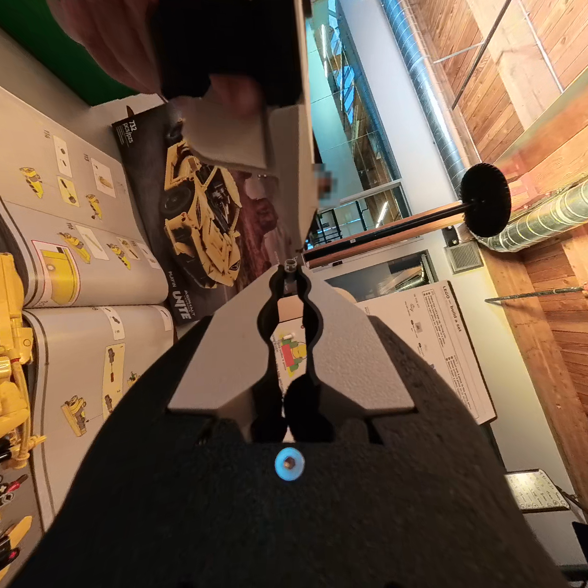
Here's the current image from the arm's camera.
Find the distance between the open booklet at (79, 254) and the camera. (in millimeters) Answer: 287 millimeters
Which object lies further away from the lens, the part-built yellow car at (13, 366) or the small grey pin at (291, 263)? Answer: The part-built yellow car
distance from camera to the spot at (430, 89) (millimeters)? Answer: 2860 millimeters
What's the depth to the spot at (512, 117) (millimeters)? Answer: 2859 millimeters
Identify whichever of the spot at (438, 160) and the spot at (463, 205) lies farther from the camera. Answer: The spot at (438, 160)
What is the distance between the camera and the spot at (6, 356) (millimeters)? Answer: 176 millimeters
Which is the more distant of the spot at (567, 244) and the spot at (38, 344)? Answer: The spot at (567, 244)
Could you work out the distance between the small grey pin at (291, 263) and the spot at (38, 344) (millimeters)? Answer: 256 millimeters
